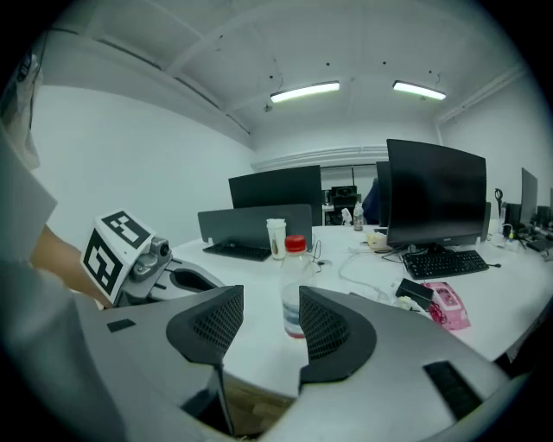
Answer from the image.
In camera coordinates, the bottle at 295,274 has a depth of 180 millimetres.
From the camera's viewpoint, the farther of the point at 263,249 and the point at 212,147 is the point at 212,147.
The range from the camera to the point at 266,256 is 641 millimetres.
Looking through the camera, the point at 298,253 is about 183 millimetres away.
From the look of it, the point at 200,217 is 891 millimetres from the camera.
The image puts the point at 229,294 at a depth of 90 millimetres.
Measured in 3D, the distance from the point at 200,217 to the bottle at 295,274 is 924 millimetres.
